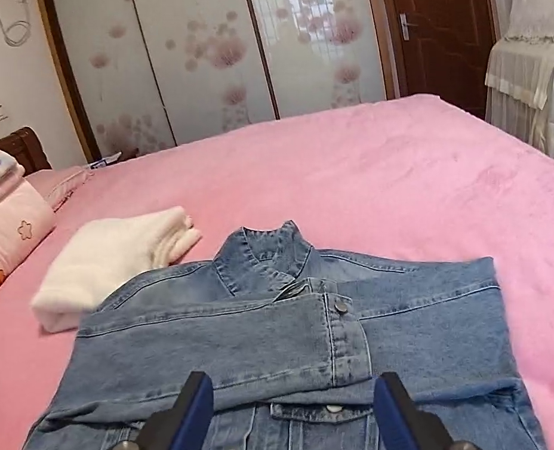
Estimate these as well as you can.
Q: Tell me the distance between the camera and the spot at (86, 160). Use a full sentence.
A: The distance between the camera and the spot at (86, 160) comes out to 2398 millimetres.
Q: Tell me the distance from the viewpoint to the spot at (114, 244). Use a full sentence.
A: The spot at (114, 244) has a depth from the camera of 647 millimetres.
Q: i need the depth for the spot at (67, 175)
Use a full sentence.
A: In camera coordinates, the spot at (67, 175) has a depth of 1533 millimetres.
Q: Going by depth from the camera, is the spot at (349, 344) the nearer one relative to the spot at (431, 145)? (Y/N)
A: Y
